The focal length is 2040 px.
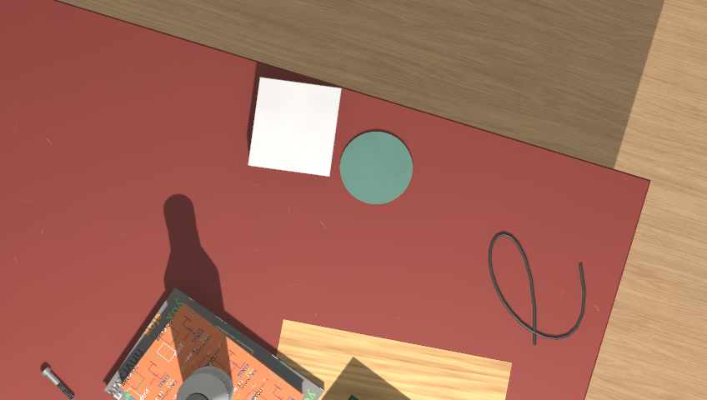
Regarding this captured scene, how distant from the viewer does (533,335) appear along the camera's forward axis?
2.555 metres

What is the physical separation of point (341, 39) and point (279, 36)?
105 millimetres

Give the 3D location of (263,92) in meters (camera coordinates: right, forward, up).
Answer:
(-0.111, 2.515, 0.133)

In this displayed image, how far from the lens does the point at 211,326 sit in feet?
8.246

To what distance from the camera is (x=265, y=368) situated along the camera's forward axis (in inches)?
98.94

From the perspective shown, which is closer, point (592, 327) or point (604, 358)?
point (592, 327)

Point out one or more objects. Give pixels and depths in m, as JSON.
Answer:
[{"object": "coaster", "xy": [376, 167], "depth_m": 2.556}]

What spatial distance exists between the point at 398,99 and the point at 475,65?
0.469 ft

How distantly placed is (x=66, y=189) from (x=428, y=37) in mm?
1067

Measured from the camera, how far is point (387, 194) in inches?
100.61

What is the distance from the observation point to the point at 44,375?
2544 mm

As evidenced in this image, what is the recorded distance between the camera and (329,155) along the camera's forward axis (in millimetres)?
2515

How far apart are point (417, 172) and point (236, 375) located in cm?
34.0

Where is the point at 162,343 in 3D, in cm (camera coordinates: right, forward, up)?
(-23.6, 251.3, -17.7)

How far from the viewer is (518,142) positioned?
8.403ft

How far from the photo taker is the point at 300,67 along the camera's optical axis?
3.466 meters

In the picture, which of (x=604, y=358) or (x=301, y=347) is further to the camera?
(x=604, y=358)
